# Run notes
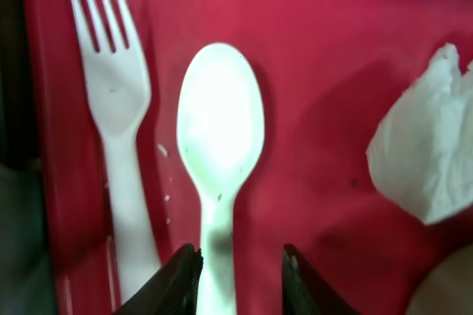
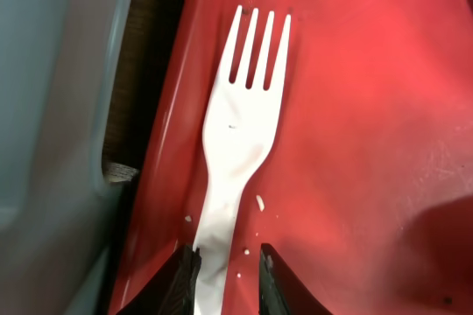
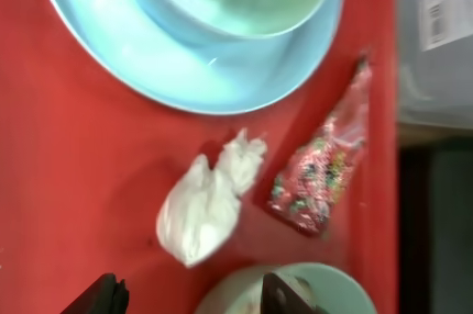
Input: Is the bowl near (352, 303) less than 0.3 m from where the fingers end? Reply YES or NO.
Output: YES
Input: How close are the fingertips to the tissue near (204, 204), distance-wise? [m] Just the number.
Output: 0.086
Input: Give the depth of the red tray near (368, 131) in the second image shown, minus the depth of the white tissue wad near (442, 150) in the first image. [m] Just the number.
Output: 0.023
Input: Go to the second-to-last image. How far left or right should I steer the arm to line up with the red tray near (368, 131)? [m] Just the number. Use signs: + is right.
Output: 0.052
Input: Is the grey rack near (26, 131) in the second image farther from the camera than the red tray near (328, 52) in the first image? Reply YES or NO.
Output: NO
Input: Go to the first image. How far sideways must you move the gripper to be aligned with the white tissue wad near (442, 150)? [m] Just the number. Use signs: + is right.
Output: 0.058
